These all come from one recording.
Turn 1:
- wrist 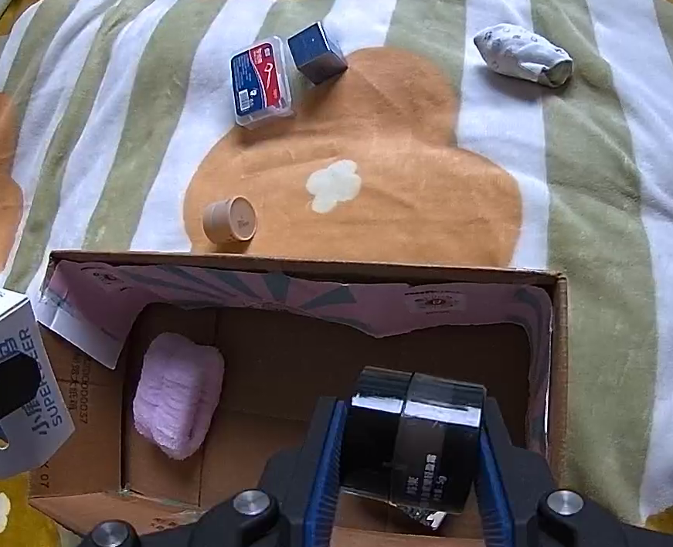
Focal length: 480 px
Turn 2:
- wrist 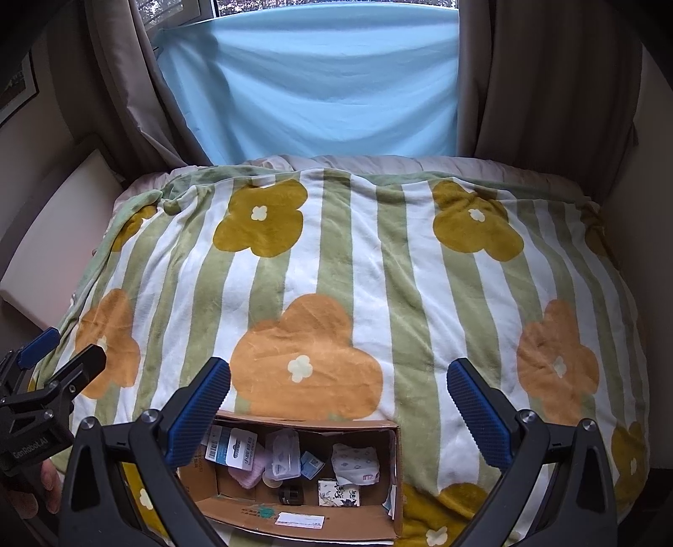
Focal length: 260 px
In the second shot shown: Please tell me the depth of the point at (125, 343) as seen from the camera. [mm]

Estimated at 357 millimeters.

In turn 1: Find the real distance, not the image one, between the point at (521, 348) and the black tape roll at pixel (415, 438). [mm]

roughly 140 millimeters

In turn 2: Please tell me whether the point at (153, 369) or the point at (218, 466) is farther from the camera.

The point at (153, 369), I'd say.

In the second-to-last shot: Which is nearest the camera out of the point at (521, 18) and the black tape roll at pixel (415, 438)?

The black tape roll at pixel (415, 438) is nearer.

